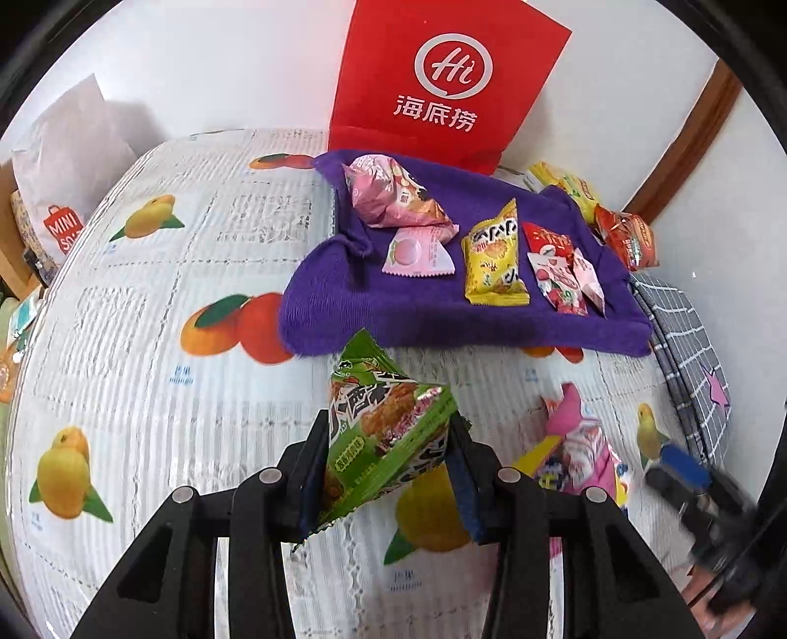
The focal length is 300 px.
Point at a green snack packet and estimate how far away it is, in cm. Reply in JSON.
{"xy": [389, 420], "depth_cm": 8.7}
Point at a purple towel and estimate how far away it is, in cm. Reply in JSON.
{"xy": [337, 294], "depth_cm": 16.4}
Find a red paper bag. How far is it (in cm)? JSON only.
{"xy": [424, 94], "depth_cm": 24.2}
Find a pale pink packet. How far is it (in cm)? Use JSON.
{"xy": [416, 253], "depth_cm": 22.3}
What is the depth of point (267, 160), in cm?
29.2
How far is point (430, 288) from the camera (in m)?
0.227
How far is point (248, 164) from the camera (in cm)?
28.0
